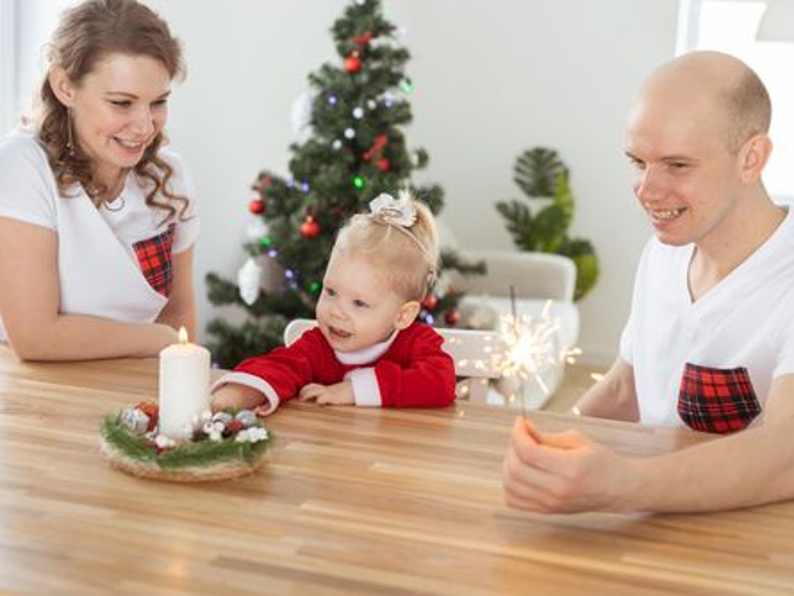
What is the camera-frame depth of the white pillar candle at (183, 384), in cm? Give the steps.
Opposite edges: (185, 327), (181, 440)
Real size across the view ≈ 14.8 cm
Apparent size = √((185 − 181)² + (440 − 327)²) = 113 px
Focal length ≈ 1220 px
Depth = focal length × real size ÷ apparent size = 1220 × 14.8 ÷ 113 = 159.8 cm
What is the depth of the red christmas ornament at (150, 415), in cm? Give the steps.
Opposite edges: (139, 402), (153, 430)
Real size across the view ≈ 4.3 cm
Apparent size = √((153 − 139)² + (430 − 402)²) = 31 px
Depth = focal length × real size ÷ apparent size = 1220 × 4.3 ÷ 31 = 169.2 cm
